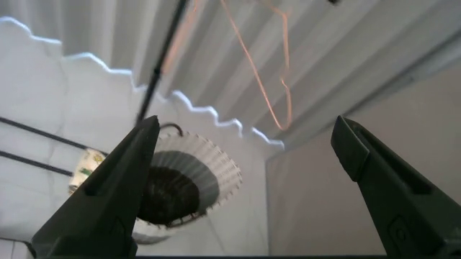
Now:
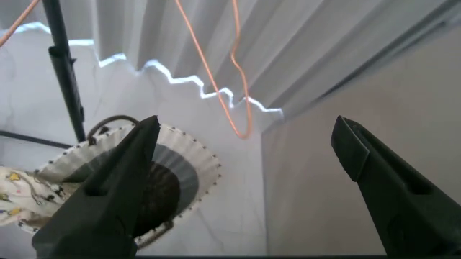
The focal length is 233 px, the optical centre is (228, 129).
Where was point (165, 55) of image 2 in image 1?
[189, 87]
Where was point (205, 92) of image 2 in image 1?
[219, 121]
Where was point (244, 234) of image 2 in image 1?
[249, 250]
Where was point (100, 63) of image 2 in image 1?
[135, 89]
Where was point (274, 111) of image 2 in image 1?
[276, 144]
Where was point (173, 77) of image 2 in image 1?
[193, 106]
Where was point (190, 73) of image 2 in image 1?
[207, 104]
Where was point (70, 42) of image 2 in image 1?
[112, 70]
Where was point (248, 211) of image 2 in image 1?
[253, 229]
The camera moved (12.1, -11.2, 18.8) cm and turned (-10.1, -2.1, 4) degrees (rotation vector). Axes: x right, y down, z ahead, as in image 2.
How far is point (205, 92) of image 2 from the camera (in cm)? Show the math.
Match in image 1: (219, 121)
Lens distortion: small
With the camera's turn undone = (219, 121) rotated by (10.1, 2.1, -4) degrees = (225, 80)
Disparity in x = 225 − 205 = 20 px
Pixels from centre = 225 − 228 = -3 px
Depth = (focal length × move right − pixels from centre × move ahead) / disparity = (233 × 12.1 − (-3) × 18.8) / 20 = (2819.3 − (-56.4)) / 20 = 2875.7 / 20 = 143.8 cm
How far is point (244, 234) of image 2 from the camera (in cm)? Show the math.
Match in image 1: (249, 250)
Lens distortion: small
With the camera's turn undone = (249, 250) rotated by (10.1, 2.1, -4) degrees = (262, 200)
Disparity in y = 200 − 234 = -34 px
Pixels from centre = 200 − 129 = 71 px
Depth = (focal length × move down − pixels from centre × move ahead) / disparity = (233 × (-11.2) − 71 × 18.8) / (-34) = (-2609.6 − 1334.8) / (-34) = -3944.4 / (-34) = 116.0 cm
